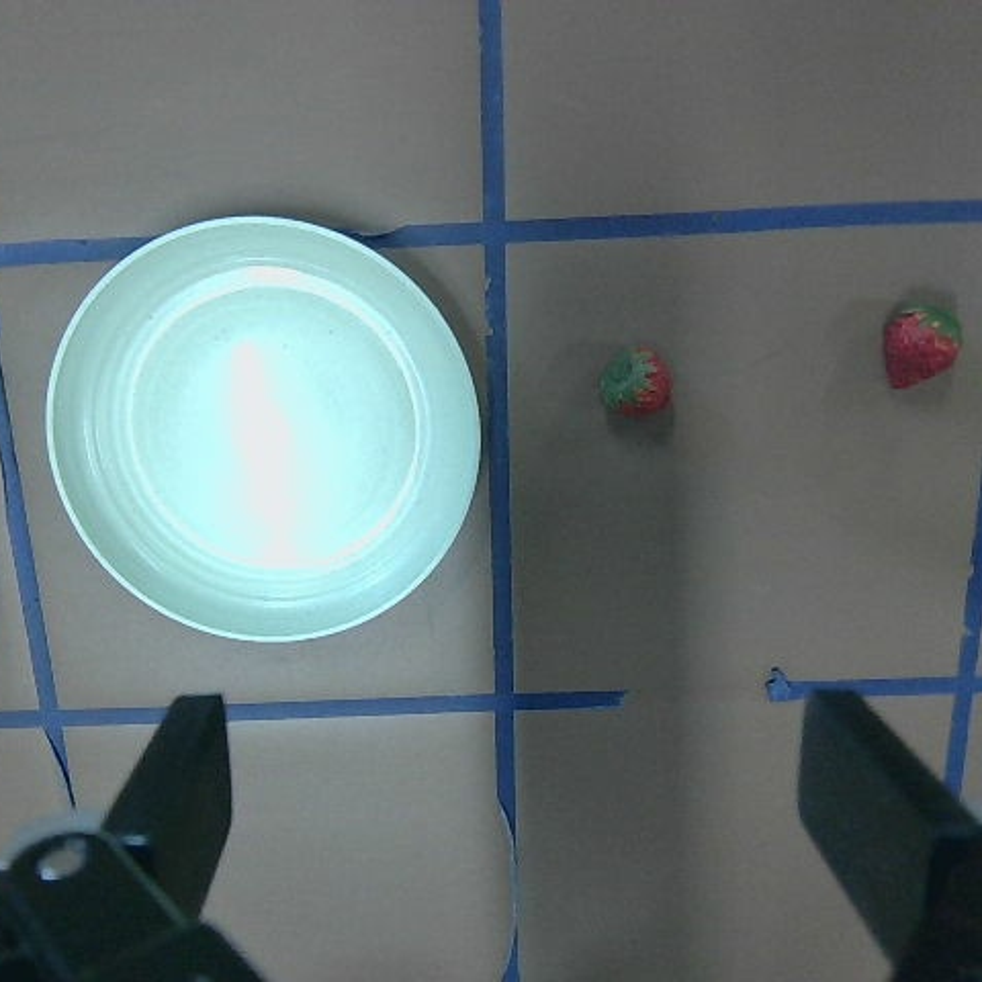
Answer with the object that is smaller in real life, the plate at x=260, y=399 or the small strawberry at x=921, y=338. the small strawberry
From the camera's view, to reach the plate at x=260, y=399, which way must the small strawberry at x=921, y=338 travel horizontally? left
